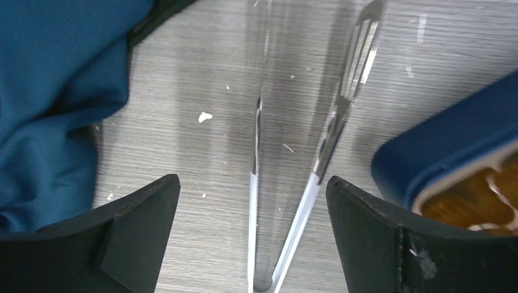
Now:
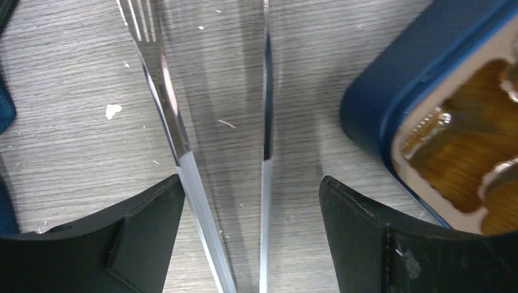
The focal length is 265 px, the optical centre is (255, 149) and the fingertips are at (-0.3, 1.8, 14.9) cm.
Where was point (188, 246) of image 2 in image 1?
[227, 231]
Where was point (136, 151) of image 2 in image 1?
[212, 151]
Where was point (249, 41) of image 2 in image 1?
[323, 95]
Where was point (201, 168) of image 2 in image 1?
[259, 176]
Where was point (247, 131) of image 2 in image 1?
[301, 157]
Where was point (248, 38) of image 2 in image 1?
[323, 93]
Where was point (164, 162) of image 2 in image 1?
[231, 164]
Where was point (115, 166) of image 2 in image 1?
[191, 158]
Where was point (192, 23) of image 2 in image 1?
[286, 72]
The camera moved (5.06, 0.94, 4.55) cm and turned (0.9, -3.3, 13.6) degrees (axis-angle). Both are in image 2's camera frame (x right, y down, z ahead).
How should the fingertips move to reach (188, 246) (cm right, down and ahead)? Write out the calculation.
Same point in image 1: (227, 231)
Lens distortion: small
Without the rotation = (227, 231) rotated by (-0.9, 3.3, -13.6) degrees = (263, 238)
Shift in x = 263 - 188 = 75 px
Pixels from centre = 263 - 255 = 8 px
Depth = (focal length * move right - pixels from centre * move ahead) / shift = (265 * 5.06 - 8 * 4.55) / 75 = (1340.9 - 36.4) / 75 = 1304.5 / 75 = 17.4 cm
Right of the camera = (x - centre x) * depth / focal length = (188 - 255) * 17.4 / 265 = -4.4 cm
Down from the camera = (y - centre y) * depth / focal length = (246 - 149) * 17.4 / 265 = 6.4 cm
Offset = (right, down, depth) - fingertips = (-4.4, 6.4, 17.4) - (-0.3, 1.8, 14.9) = (-4.1, 4.6, 2.5) cm
Between the fingers? no
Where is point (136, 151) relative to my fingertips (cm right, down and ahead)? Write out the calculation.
Same point in image 1: (212, 151)
Lens distortion: small
Without the rotation = (212, 151) rotated by (-0.9, 3.3, -13.6) degrees = (230, 163)
Shift in x = 230 - 136 = 94 px
Pixels from centre = 230 - 255 = -25 px
Depth = (focal length * move right - pixels from centre * move ahead) / shift = (265 * 5.06 - (-25) * 4.55) / 94 = (1340.9 - (-113.75)) / 94 = 1454.65 / 94 = 15.5 cm
Right of the camera = (x - centre x) * depth / focal length = (136 - 255) * 15.5 / 265 = -7.0 cm
Down from the camera = (y - centre y) * depth / focal length = (151 - 149) * 15.5 / 265 = 0.1 cm
Offset = (right, down, depth) - fingertips = (-7.0, 0.1, 15.5) - (-0.3, 1.8, 14.9) = (-6.7, -1.7, 0.6) cm
Between the fingers? no
